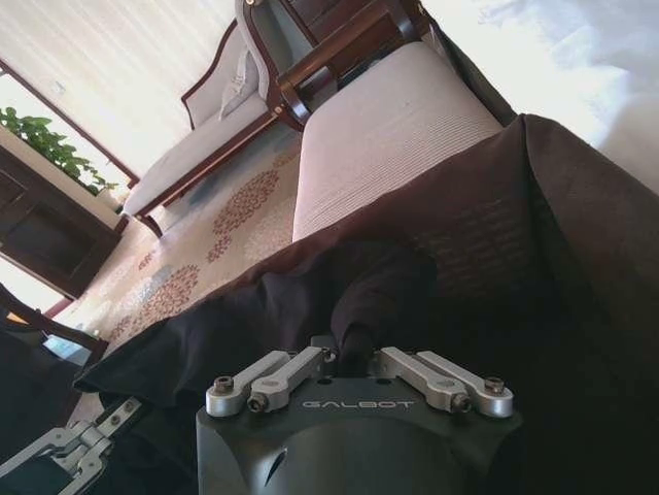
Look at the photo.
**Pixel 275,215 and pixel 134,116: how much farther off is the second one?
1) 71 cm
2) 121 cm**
2

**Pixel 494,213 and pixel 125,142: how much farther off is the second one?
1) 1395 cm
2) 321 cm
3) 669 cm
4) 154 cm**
2

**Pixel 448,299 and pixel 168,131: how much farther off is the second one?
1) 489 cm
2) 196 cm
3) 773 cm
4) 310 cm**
4

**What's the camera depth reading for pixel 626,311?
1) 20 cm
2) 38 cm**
1

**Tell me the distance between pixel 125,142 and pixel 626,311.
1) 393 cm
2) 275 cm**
1

